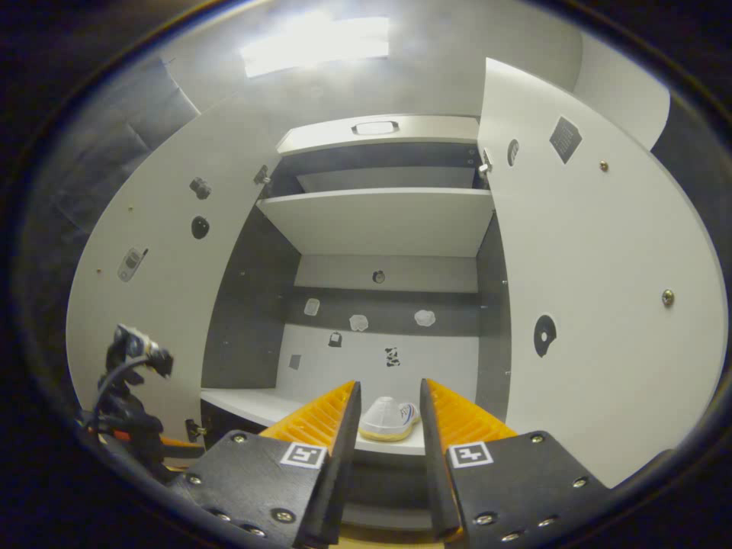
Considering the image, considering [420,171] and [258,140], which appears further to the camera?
[420,171]

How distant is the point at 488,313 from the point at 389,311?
0.802ft

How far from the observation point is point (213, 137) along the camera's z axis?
323 mm

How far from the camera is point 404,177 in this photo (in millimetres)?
580

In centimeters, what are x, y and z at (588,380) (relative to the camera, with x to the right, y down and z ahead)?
(14.7, 8.1, 9.7)

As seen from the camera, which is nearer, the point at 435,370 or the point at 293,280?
the point at 435,370

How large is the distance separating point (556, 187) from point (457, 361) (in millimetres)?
479

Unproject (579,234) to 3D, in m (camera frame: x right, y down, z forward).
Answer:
(0.159, -0.036, 0.129)

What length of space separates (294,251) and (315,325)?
9.76 inches

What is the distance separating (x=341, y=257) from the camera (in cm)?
69.9

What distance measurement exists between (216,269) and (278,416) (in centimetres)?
30.3

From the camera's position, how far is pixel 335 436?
0.08 metres

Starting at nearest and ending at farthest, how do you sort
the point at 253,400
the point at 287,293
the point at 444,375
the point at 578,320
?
the point at 578,320, the point at 253,400, the point at 444,375, the point at 287,293

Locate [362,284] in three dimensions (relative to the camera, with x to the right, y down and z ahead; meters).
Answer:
(-0.009, 0.031, 0.648)

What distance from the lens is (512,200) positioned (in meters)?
0.27

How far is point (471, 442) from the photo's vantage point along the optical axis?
2.51 inches

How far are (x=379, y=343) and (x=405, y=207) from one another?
35.9 centimetres

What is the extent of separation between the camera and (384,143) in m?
0.49

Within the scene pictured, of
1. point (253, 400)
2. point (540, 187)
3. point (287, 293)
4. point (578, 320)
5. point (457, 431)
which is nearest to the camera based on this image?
point (457, 431)

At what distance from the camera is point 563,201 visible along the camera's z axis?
0.15 m

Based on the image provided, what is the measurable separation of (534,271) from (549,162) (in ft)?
0.43

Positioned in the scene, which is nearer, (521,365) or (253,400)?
(521,365)

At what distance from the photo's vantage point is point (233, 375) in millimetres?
417
